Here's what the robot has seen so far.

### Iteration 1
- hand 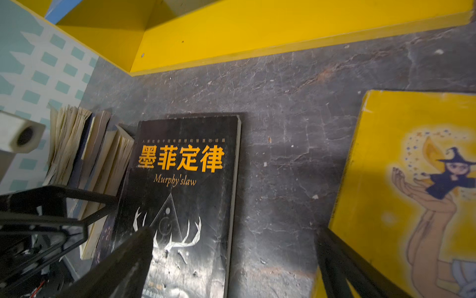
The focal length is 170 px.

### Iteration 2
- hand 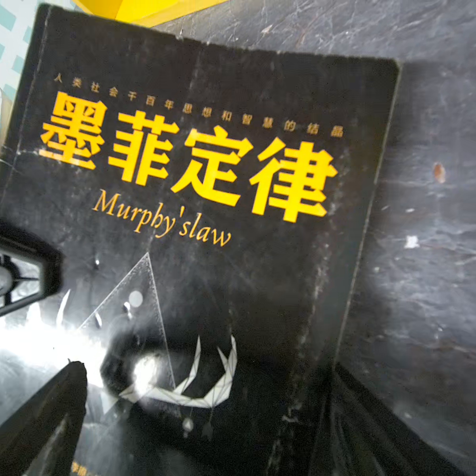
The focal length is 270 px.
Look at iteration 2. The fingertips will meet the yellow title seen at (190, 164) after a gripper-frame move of 0 cm to the left, 6 cm up and 5 cm forward.
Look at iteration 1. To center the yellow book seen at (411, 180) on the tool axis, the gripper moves 12 cm to the right and 2 cm up.
